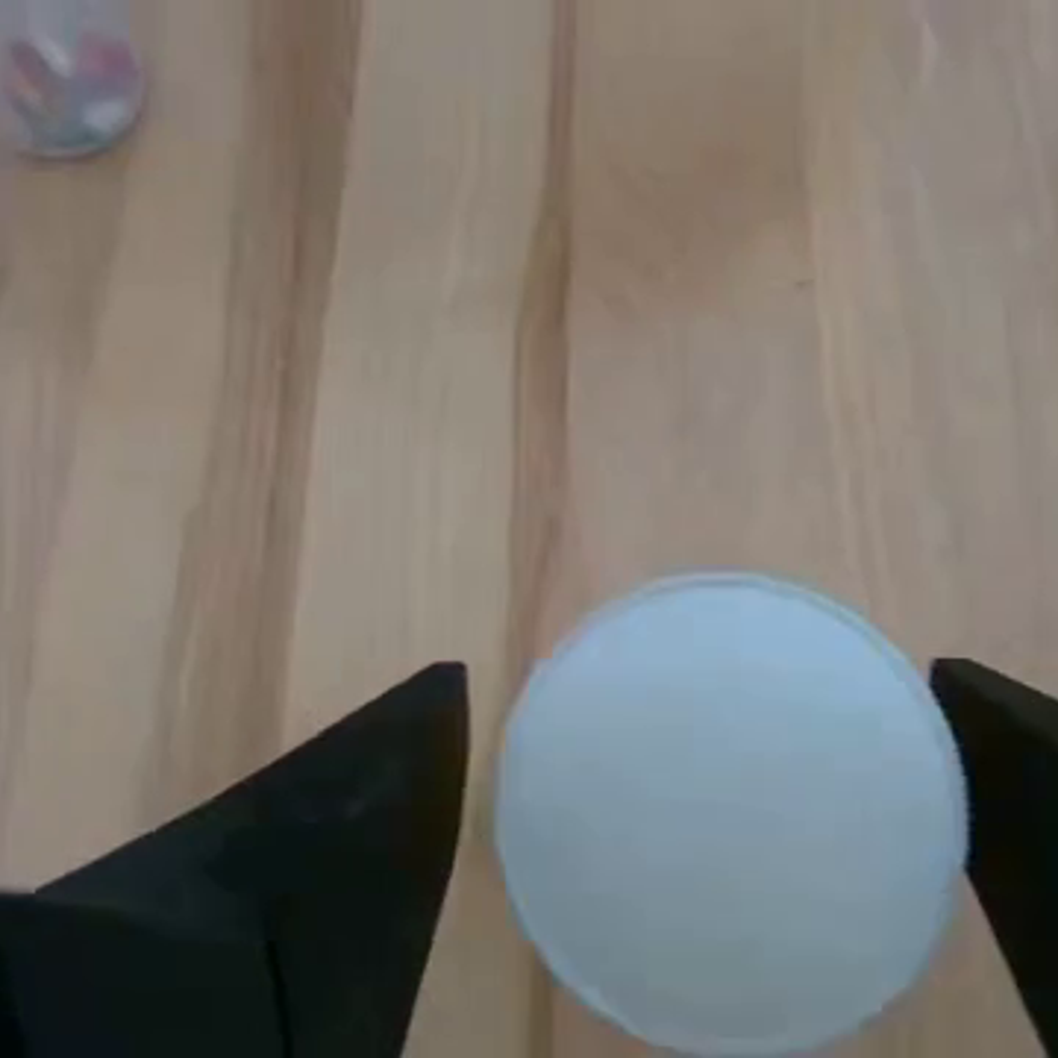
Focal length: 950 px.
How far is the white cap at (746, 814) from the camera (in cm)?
9.0
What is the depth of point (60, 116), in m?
0.20
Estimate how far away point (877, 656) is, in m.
0.09
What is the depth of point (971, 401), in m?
0.17
